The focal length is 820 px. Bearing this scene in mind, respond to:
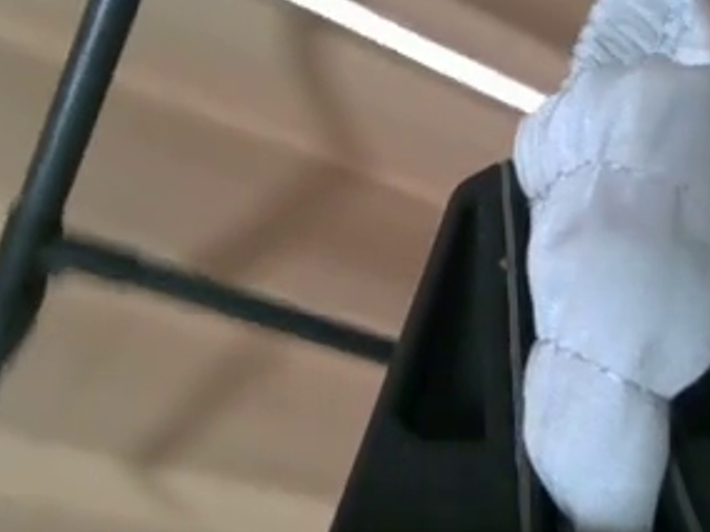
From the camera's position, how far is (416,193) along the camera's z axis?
59.9 cm

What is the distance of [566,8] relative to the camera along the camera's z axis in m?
0.552

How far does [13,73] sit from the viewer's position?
0.521 meters

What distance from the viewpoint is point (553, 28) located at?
0.557 metres

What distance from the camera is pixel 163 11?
524 mm
